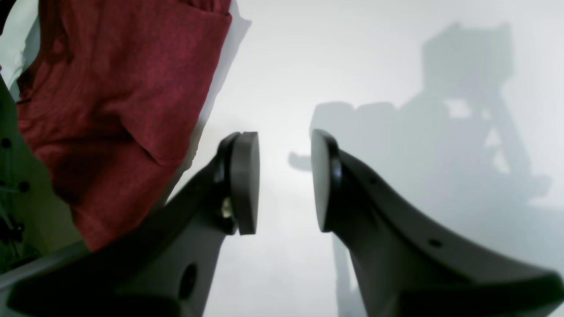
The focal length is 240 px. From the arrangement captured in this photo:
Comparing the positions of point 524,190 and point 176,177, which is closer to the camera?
point 524,190

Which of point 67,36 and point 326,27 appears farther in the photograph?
point 67,36

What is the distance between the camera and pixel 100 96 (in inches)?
8.56

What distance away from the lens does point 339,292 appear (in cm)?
18.2

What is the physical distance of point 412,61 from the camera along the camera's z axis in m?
0.147

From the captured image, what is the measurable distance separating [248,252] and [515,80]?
0.211m

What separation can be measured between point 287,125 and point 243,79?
0.161ft

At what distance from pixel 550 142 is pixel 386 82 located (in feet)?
0.307

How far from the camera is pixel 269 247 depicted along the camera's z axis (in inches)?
7.69

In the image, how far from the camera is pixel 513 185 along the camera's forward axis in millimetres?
139

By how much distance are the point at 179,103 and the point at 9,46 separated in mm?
247

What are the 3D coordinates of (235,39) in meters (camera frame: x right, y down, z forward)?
(-0.036, -0.090, 0.181)

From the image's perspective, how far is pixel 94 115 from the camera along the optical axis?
223mm

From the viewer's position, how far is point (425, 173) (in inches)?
6.04

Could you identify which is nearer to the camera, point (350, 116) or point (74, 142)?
point (350, 116)

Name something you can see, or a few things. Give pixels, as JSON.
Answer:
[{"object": "T-shirt", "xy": [115, 101]}]

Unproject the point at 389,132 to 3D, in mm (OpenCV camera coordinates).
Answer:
(69, -17, 156)

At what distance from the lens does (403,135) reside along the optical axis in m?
0.154
